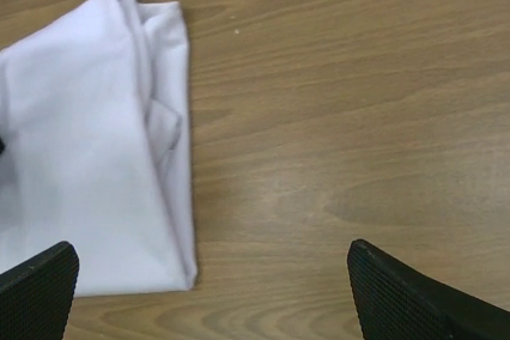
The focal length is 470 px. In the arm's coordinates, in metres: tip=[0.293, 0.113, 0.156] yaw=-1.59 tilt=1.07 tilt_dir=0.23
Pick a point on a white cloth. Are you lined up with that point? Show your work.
White cloth: pixel (85, 98)
Where the gripper would land, going straight down: (319, 254)
Gap right in the picture ≈ -0.153 m
Gap up in the picture ≈ 0.111 m
Picture right, in the arm's axes = (cos(yaw), sin(yaw)) = (cos(-1.59), sin(-1.59)) = (-0.019, -1.000)
Picture up, in the arm's axes = (-sin(yaw), cos(yaw)) = (1.000, -0.019)
Move = gap right * picture right + gap up * picture up = -0.153 * (-0.019, -1.000) + 0.111 * (1.000, -0.019) = (0.114, 0.151) m
Goal = tip + move = (0.293, 0.113) + (0.114, 0.151) = (0.407, 0.264) m
Distance to move = sqrt(0.114^2 + 0.151^2) = 0.189 m
Lined up (within 0.02 m)? 0.189 >= 0.02, so no
